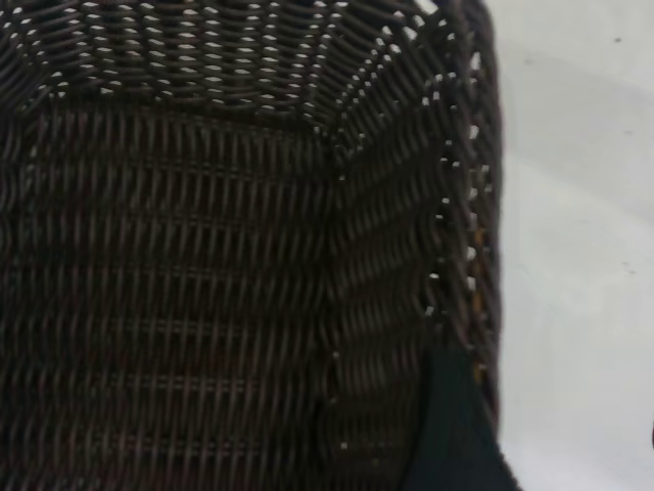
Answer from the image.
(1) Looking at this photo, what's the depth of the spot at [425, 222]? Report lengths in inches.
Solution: 8.7 inches
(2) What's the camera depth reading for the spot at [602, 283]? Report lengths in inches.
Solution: 12.1 inches
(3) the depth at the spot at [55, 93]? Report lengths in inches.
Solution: 11.0 inches
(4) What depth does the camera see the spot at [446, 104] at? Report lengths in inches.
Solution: 8.9 inches
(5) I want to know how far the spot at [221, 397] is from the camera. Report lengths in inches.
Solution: 10.1 inches
